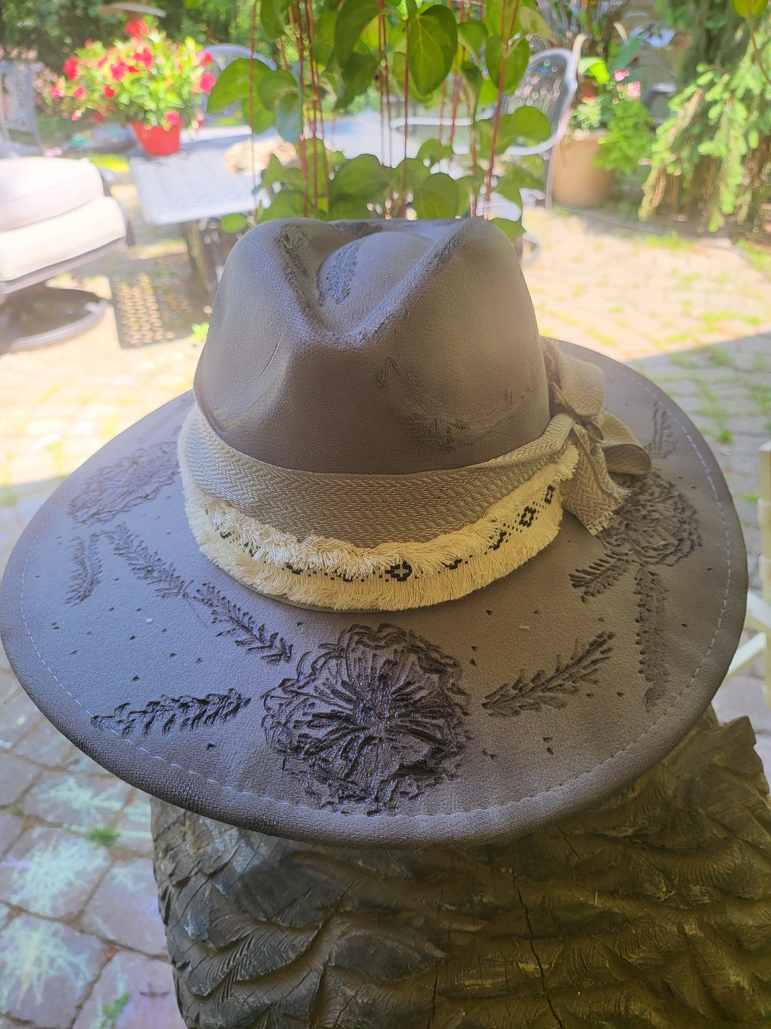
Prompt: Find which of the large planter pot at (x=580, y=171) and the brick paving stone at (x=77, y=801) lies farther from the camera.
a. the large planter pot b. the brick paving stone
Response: a

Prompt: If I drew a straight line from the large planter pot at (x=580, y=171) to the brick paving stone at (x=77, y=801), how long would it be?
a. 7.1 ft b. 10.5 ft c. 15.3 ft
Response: b

